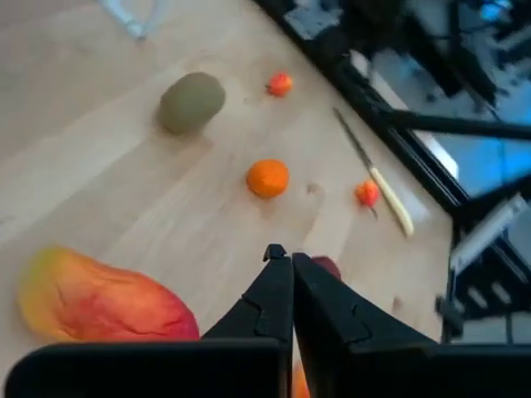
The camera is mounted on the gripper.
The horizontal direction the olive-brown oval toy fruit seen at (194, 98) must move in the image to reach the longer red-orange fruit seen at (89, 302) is left.
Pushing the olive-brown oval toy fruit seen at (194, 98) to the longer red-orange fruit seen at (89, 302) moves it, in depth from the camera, closer
